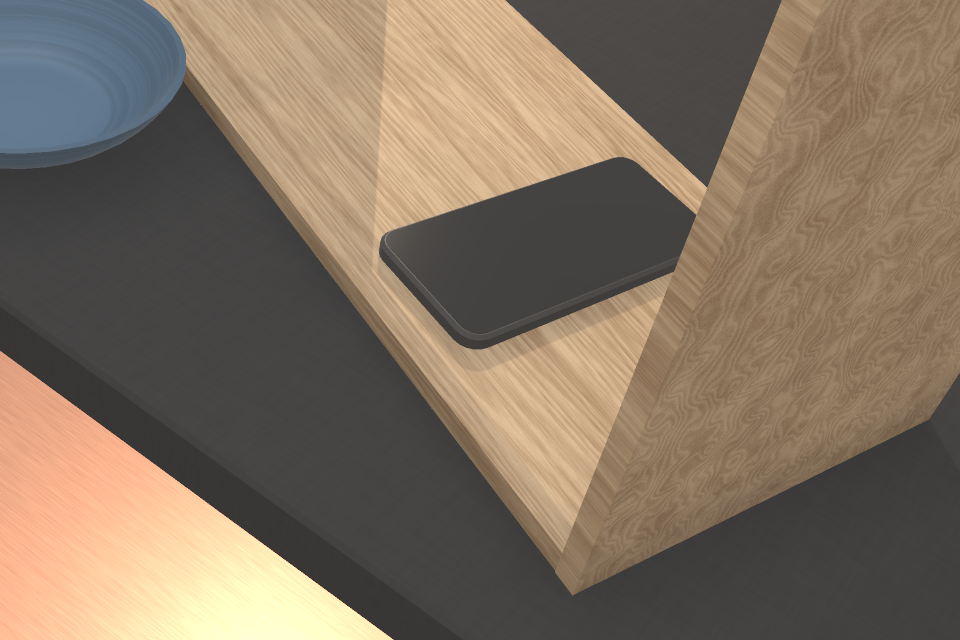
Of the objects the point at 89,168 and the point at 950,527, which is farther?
the point at 89,168

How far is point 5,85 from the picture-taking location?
0.55 meters

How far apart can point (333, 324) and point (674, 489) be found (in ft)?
0.51

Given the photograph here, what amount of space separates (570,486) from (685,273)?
0.443ft

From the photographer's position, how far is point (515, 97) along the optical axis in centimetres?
60.6

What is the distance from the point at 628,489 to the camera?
0.38m

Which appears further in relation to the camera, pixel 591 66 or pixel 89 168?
pixel 591 66

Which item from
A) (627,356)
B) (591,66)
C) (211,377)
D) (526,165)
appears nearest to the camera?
(211,377)

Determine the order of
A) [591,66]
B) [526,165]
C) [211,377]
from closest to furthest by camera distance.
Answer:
[211,377] → [526,165] → [591,66]

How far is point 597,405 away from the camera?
0.47 metres

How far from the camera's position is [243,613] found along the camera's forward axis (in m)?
1.42

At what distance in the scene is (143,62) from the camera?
1.830ft

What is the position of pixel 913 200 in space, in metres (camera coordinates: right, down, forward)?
(0.124, -0.034, 0.356)

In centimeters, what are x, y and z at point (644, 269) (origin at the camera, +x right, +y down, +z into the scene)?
(6.8, -2.1, 51.7)

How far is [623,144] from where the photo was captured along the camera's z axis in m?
0.59

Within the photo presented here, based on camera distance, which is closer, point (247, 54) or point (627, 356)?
point (627, 356)

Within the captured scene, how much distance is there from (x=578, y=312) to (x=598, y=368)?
0.101 ft

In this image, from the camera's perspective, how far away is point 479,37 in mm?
639

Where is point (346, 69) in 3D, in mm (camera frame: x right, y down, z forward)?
(-64, -120, 596)

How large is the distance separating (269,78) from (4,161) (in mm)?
140

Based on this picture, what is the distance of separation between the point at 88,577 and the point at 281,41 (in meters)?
0.98

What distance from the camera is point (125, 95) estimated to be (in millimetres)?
553
